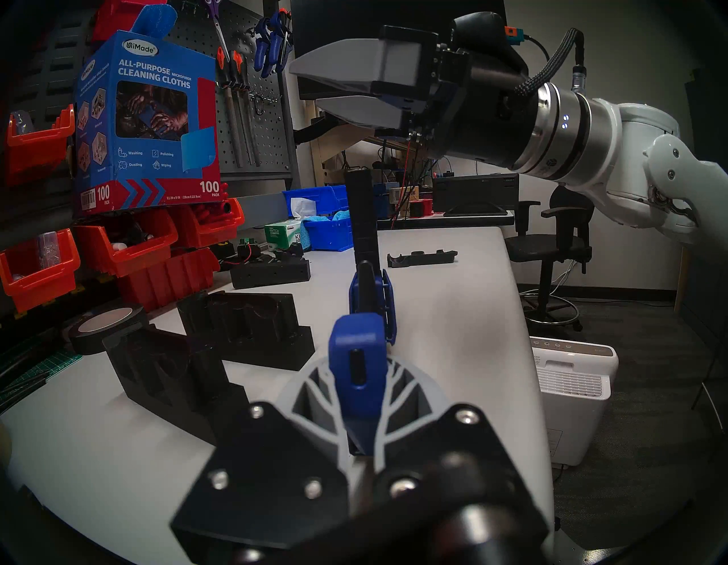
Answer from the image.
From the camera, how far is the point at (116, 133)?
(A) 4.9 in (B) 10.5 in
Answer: B
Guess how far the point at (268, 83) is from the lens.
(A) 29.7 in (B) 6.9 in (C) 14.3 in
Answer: A
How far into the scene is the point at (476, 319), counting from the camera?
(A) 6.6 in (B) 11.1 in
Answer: B
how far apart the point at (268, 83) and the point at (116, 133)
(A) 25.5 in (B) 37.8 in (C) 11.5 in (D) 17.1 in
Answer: A
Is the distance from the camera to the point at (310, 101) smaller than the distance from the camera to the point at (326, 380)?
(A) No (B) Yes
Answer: A
